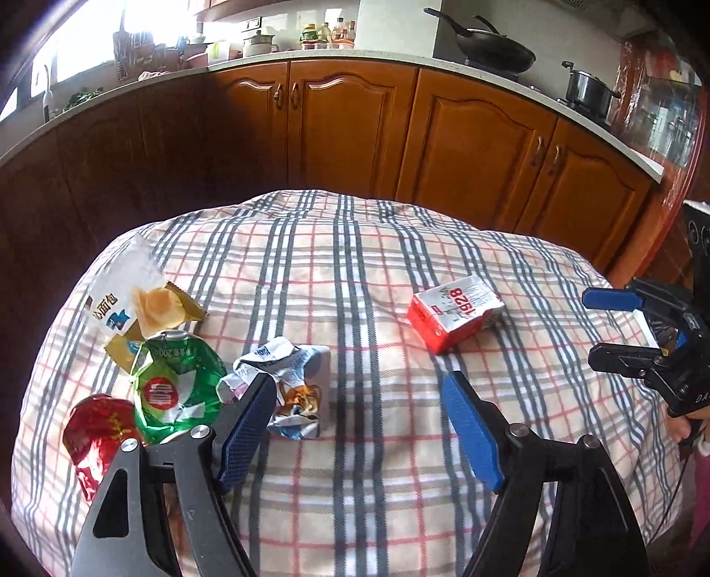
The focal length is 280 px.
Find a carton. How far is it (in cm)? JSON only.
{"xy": [455, 318], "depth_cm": 22.1}
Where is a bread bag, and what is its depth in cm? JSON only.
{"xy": [133, 298], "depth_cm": 16.2}
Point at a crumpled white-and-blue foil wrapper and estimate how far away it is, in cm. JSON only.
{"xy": [289, 391], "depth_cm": 14.9}
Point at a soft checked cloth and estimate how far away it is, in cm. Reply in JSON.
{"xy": [355, 275], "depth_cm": 28.6}
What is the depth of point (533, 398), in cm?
20.3
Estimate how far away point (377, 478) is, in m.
0.155
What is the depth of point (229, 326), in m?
0.226
